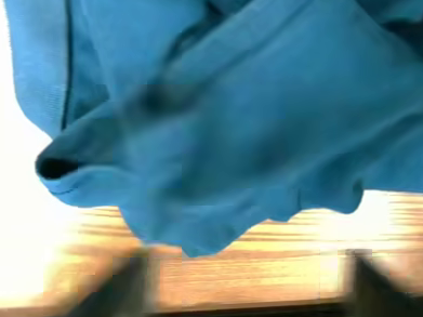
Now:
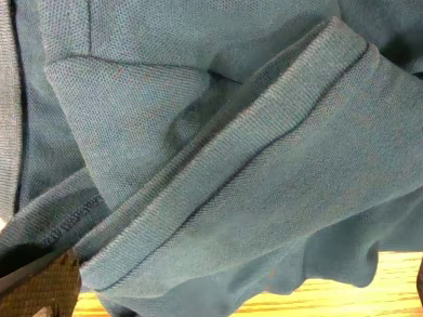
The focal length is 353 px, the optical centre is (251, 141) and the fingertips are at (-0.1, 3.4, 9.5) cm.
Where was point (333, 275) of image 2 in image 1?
[327, 202]
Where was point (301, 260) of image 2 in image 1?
[297, 190]
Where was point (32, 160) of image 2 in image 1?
[77, 89]
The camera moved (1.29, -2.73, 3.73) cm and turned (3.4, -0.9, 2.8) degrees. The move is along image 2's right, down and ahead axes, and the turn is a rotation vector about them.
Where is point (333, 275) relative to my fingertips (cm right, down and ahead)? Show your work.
Match in image 1: (327, 202)
Lens distortion: small
Corrected for the turn = (327, 202) rotated by (-3.4, 0.9, -2.8) degrees = (337, 220)
Disparity in y = 220 - 275 = -55 px
Pixels from centre = 220 - 141 = 79 px
Depth = (focal length * move down - pixels from centre * move ahead) / disparity = (353 * (-2.73) - 79 * 3.73) / (-55) = (-963.69 - 294.67) / (-55) = -1258.36 / (-55) = 22.9 cm
Right of the camera = (x - centre x) * depth / focal length = (333 - 251) * 22.9 / 353 = 5.3 cm
Down from the camera = (y - centre y) * depth / focal length = (275 - 141) * 22.9 / 353 = 8.7 cm
Offset = (right, down, depth) - fingertips = (5.3, 8.7, 22.9) - (-0.1, 3.4, 9.5) = (5.4, 5.3, 13.4) cm
Would the fingertips close on that exact spot? no
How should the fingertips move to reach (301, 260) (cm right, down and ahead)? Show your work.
Match in image 1: (297, 190)
Lens distortion: small
Corrected for the turn = (297, 190) rotated by (-3.4, 0.9, -2.8) degrees = (306, 209)
Disparity in y = 209 - 260 = -51 px
Pixels from centre = 209 - 141 = 68 px
Depth = (focal length * move down - pixels from centre * move ahead) / disparity = (353 * (-2.73) - 68 * 3.73) / (-51) = (-963.69 - 253.64) / (-51) = -1217.33 / (-51) = 23.9 cm
Right of the camera = (x - centre x) * depth / focal length = (301 - 251) * 23.9 / 353 = 3.4 cm
Down from the camera = (y - centre y) * depth / focal length = (260 - 141) * 23.9 / 353 = 8.1 cm
Offset = (right, down, depth) - fingertips = (3.4, 8.1, 23.9) - (-0.1, 3.4, 9.5) = (3.5, 4.7, 14.4) cm
Would the fingertips close on that exact spot? no
